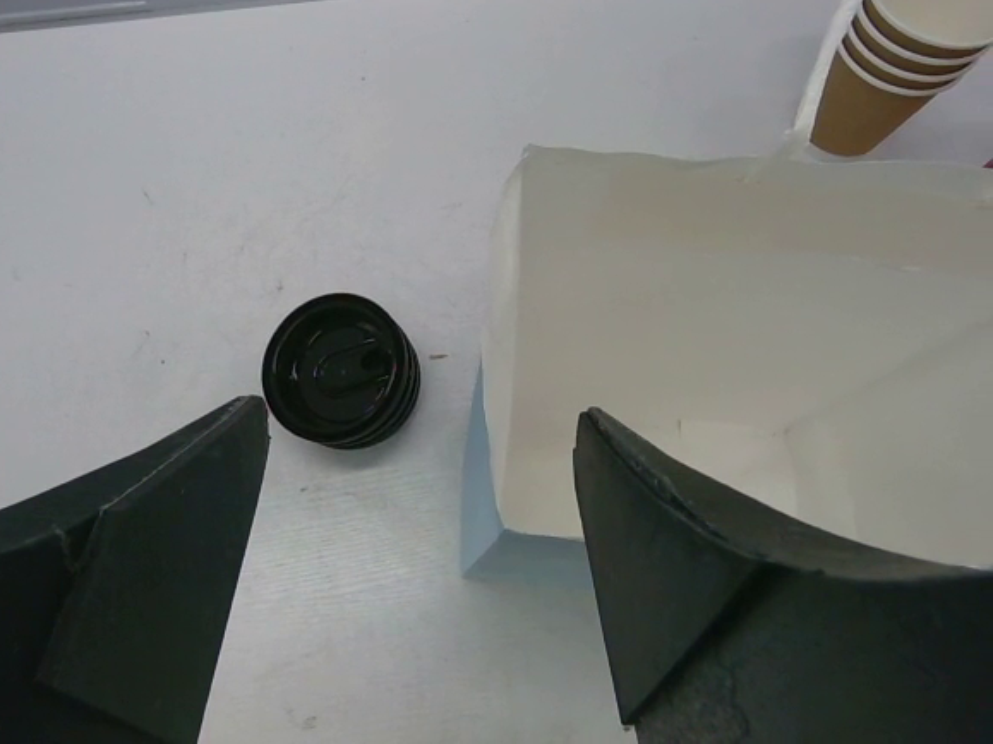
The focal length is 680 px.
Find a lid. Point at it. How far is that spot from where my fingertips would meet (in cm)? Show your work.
Where the fingertips would meet: at (417, 418), depth ≈ 14.9 cm
Lid: at (338, 366), depth ≈ 41.0 cm
Ahead = object depth - fingertip depth = 41.0 - 14.9 = 26.1 cm
Right of the fingertips ≈ -5.7 cm
Down from the fingertips ≈ -0.2 cm
Distance = √(ahead² + right² + down²) = √(26.1² + (-5.7)² + (-0.2)²) = 26.7 cm
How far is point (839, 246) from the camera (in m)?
0.236
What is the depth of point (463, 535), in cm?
40.4
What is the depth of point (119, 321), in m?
0.471
